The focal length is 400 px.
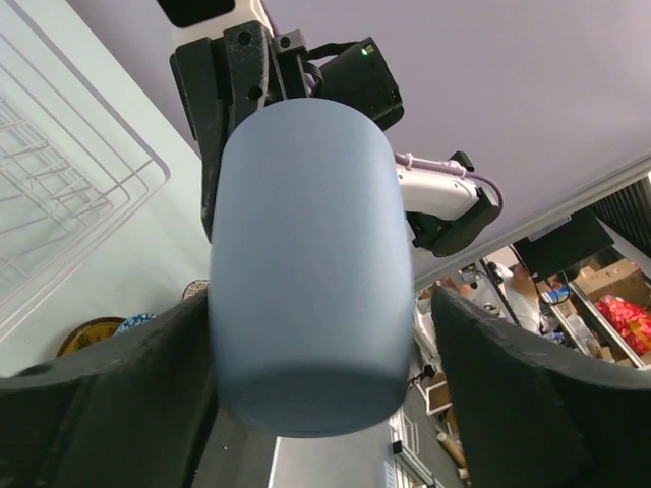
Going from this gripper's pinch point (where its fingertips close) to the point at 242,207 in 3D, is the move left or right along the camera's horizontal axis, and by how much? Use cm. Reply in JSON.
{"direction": "left", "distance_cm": 2.5}

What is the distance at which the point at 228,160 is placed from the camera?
5.71 inches

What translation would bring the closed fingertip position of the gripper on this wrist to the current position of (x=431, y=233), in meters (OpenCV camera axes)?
(0.139, -0.036, 0.381)

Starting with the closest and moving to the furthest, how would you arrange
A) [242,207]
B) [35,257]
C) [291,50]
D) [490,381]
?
[490,381], [242,207], [291,50], [35,257]

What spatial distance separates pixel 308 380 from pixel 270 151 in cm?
7.4

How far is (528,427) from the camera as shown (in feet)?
0.251

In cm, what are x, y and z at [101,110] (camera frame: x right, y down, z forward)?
(-37.6, -22.6, 65.0)

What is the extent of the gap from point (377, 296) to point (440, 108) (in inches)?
31.04

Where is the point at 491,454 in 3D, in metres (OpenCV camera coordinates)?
(0.039, 0.050, 0.095)

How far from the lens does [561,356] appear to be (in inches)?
3.12

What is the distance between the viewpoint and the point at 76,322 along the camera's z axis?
1.426 feet

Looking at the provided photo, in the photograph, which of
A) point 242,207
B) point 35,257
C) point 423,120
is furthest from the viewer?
point 423,120

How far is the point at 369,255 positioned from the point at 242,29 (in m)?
0.160

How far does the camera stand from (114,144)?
63.8cm

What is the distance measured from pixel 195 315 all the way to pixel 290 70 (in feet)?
0.549

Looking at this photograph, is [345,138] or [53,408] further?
[345,138]

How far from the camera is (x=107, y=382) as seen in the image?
0.251ft

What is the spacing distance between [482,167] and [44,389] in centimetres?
90.7

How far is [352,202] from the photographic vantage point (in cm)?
12.3

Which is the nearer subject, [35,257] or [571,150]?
[35,257]

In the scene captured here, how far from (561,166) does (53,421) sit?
98.3 centimetres

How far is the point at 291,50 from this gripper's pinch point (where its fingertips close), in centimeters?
14.9

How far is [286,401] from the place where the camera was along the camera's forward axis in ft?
0.354

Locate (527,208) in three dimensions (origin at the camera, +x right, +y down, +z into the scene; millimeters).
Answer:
(452, -87, 901)

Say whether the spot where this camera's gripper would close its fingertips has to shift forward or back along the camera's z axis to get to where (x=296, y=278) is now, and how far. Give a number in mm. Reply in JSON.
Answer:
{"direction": "back", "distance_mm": 42}

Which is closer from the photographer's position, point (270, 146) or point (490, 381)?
point (490, 381)

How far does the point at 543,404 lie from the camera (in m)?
0.071
